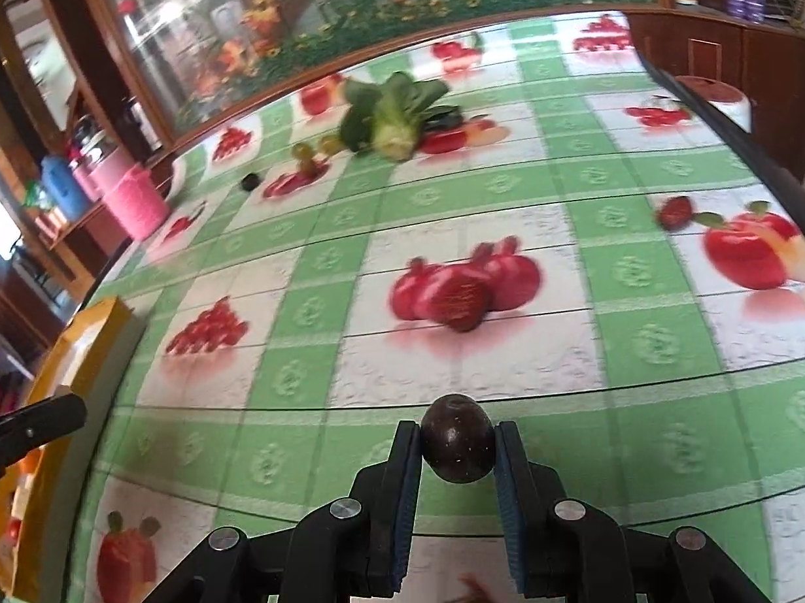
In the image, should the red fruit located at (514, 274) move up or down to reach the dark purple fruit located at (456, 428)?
Down.
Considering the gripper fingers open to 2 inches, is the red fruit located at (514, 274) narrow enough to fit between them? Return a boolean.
True
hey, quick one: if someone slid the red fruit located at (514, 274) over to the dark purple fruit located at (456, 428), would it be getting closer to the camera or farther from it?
Closer.
